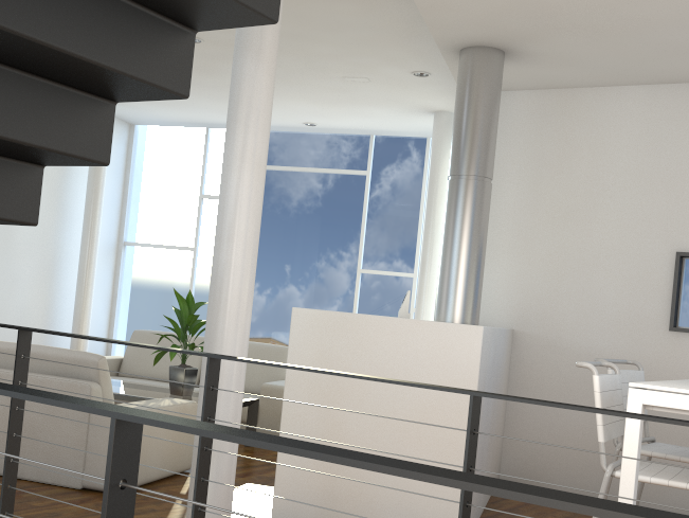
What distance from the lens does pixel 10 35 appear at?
185cm

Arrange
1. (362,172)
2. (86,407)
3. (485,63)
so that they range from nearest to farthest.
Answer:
(86,407), (485,63), (362,172)

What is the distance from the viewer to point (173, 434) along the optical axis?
4.24m

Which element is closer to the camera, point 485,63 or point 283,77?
point 485,63

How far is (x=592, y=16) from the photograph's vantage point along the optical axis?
409cm

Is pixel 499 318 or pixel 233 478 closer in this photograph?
pixel 233 478

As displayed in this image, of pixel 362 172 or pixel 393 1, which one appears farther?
pixel 362 172

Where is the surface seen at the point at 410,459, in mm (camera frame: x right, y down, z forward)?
(248, 758, 3553)

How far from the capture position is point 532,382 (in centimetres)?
524

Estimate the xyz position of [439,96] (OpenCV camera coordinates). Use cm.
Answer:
(66, -113, 664)

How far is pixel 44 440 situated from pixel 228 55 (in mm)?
3038

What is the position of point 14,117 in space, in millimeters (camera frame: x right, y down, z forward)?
(-764, -328, 2141)

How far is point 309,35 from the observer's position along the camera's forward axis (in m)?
5.43

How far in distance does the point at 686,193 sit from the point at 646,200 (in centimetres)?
20

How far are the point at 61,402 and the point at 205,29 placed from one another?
1.41 meters

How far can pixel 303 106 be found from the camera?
7.35 m

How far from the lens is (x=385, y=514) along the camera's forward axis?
356cm

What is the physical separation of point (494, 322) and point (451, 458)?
77.0 inches

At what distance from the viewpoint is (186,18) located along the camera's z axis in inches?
86.8

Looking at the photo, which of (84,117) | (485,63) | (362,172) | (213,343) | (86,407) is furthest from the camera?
(362,172)

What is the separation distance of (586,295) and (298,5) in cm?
217

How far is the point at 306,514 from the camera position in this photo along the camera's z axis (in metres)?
3.63

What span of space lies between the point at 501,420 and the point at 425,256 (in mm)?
2242
